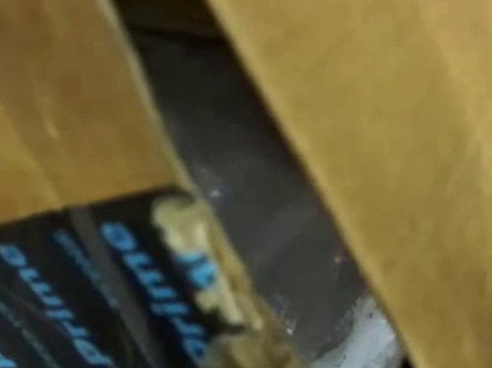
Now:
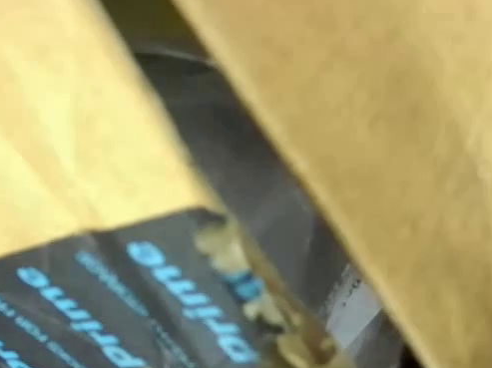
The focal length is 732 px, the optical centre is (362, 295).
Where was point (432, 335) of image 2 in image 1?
moved
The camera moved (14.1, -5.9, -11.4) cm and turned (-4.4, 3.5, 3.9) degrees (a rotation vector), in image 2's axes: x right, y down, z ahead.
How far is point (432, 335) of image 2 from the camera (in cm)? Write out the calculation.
Same point in image 1: it moved, so can't triangulate
Depth ≈ 14.1 cm
